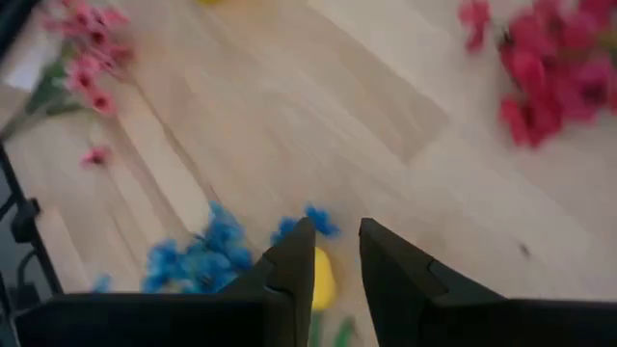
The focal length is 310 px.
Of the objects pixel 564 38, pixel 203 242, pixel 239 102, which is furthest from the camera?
pixel 239 102

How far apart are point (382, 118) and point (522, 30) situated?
0.102m

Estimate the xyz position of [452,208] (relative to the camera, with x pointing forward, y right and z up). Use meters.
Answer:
(0.217, 0.100, -0.023)

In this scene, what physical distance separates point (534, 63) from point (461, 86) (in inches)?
2.03

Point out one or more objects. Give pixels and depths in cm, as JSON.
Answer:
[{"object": "yellow bud", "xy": [324, 280], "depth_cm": 22.2}]

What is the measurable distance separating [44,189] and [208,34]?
302mm

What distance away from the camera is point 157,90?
34.8cm

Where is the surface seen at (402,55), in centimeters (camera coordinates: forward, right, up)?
(24.6, 7.4, 9.6)

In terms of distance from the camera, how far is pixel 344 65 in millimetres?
265

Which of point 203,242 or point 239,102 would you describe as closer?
point 203,242

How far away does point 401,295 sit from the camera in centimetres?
6.9

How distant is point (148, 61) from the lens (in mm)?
360

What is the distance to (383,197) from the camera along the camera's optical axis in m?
0.236

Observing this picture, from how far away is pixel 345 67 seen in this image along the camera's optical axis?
0.865 feet

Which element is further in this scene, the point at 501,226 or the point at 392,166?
the point at 392,166

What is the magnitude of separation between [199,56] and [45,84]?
0.249 metres

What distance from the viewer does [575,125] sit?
0.643 feet

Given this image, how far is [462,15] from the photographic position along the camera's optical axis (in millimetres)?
201
